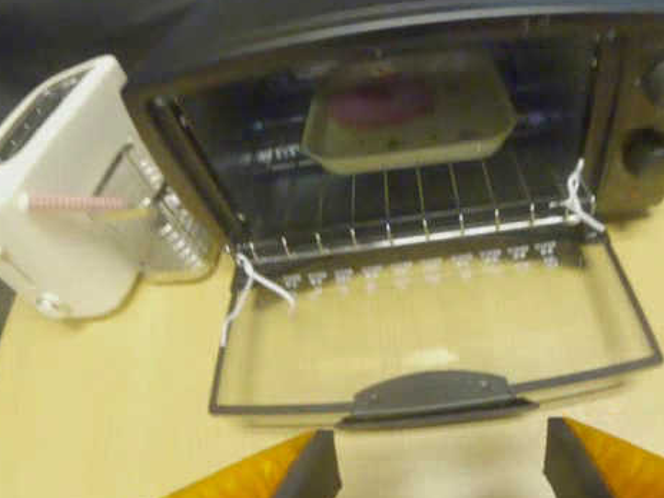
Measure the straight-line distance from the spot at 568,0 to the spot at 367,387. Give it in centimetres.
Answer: 27.9
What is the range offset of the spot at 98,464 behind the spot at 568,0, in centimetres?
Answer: 12.9
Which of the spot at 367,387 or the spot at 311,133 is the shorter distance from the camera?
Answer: spot at 367,387
